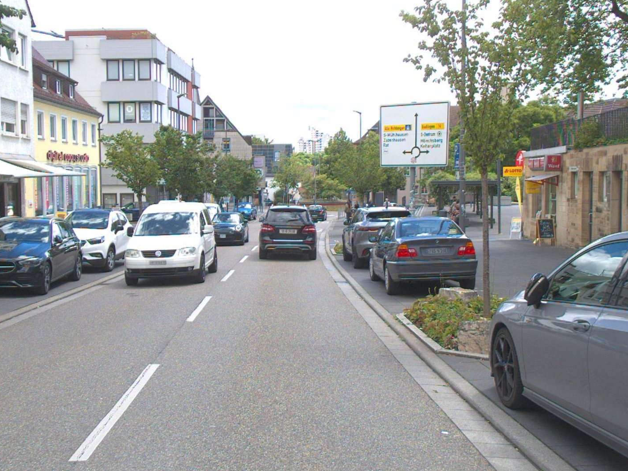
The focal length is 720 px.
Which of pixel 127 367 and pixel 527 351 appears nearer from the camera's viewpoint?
pixel 527 351

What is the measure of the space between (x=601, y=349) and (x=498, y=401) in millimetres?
1878

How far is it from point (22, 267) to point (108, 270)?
18.9ft

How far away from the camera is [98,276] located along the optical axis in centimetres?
1831

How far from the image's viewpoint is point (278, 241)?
74.7ft

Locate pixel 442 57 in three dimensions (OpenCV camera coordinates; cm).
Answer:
(159, -211, 892)

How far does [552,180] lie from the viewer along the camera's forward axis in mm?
28140

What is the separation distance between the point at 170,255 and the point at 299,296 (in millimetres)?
3753

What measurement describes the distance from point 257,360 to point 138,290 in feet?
24.5

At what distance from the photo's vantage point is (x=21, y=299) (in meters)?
13.4

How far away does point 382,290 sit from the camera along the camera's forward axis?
14637mm

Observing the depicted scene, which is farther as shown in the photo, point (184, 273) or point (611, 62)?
point (611, 62)

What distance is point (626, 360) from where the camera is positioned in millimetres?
4113

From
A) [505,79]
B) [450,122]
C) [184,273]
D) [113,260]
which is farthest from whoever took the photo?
[450,122]

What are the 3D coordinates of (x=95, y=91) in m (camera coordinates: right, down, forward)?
(-19.86, -12.44, 64.15)

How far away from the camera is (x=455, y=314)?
9.89 meters

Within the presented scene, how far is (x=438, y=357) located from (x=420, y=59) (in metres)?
4.15

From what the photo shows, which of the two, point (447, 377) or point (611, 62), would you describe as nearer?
point (447, 377)

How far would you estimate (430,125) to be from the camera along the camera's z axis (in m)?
23.5

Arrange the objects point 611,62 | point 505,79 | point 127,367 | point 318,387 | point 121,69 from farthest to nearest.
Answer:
point 121,69, point 611,62, point 505,79, point 127,367, point 318,387

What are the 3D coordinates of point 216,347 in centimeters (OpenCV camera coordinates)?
(-117, 127, 856)

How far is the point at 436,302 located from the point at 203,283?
21.8 feet

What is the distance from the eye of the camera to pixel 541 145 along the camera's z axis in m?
29.7
